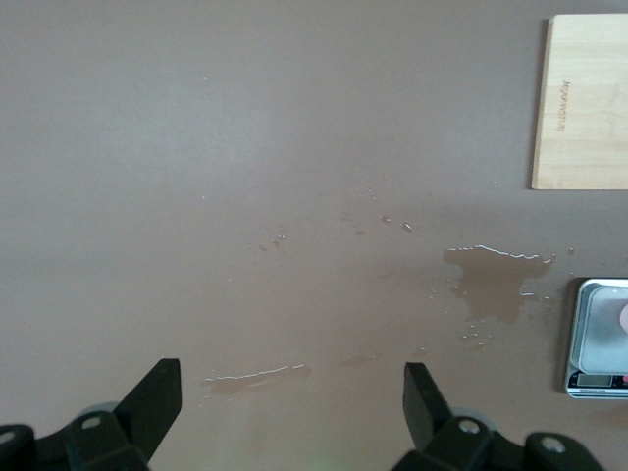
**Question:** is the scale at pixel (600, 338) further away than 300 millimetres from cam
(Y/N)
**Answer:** Y.

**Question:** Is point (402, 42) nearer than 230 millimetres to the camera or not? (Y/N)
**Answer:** N.

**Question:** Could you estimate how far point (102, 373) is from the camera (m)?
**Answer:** 0.655 metres.

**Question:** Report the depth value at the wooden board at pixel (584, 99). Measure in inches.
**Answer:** 21.3 inches.

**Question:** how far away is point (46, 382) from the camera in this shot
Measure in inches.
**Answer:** 26.0 inches.

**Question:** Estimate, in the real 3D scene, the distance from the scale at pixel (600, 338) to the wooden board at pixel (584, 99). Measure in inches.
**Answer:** 14.1 inches.

